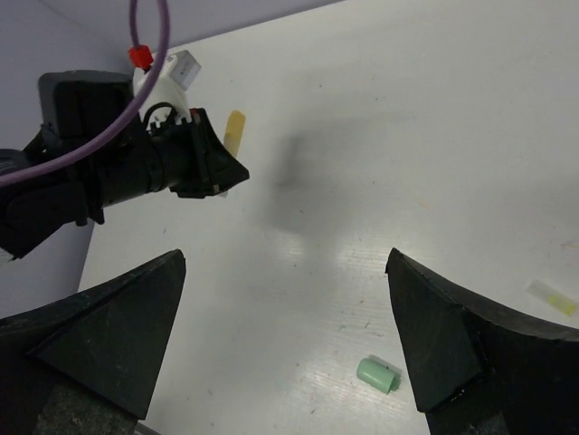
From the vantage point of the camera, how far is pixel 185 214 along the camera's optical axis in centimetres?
61.4

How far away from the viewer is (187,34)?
70.8 centimetres

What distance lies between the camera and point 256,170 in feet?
1.83

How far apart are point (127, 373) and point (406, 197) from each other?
1.260 feet

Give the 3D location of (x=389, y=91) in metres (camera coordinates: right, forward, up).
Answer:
(0.124, 0.476, 0.165)

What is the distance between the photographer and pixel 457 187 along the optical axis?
0.41 m

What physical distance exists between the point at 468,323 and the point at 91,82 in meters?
0.31

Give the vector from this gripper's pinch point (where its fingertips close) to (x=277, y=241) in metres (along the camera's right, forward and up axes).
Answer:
(-0.023, 0.360, -0.019)

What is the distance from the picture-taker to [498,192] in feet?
1.26

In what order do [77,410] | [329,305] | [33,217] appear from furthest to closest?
[329,305], [33,217], [77,410]

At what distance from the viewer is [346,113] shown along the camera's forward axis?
0.50 meters

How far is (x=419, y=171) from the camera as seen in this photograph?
1.417ft

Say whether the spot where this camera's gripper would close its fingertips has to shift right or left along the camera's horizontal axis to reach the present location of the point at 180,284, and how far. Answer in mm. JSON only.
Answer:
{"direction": "left", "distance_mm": 43}

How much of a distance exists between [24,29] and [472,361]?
2.935 feet

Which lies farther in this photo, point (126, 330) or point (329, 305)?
point (329, 305)

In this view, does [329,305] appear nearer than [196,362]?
Yes

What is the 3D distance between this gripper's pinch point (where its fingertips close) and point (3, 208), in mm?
238

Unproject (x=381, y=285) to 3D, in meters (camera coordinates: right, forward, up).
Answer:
(0.100, 0.423, -0.084)

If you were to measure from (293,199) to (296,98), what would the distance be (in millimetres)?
164

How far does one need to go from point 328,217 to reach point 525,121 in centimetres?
25.0

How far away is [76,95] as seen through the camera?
27.3 centimetres

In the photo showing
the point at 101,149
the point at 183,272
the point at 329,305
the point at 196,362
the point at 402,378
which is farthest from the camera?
the point at 196,362

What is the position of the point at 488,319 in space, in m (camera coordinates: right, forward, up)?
(0.042, 0.078, -0.023)

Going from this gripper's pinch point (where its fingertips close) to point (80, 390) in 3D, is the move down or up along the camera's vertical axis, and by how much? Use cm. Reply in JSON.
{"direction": "down", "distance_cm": 2.1}

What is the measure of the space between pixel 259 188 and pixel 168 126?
0.20 meters

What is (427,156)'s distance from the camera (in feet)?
1.41

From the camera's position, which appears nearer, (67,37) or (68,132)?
(68,132)
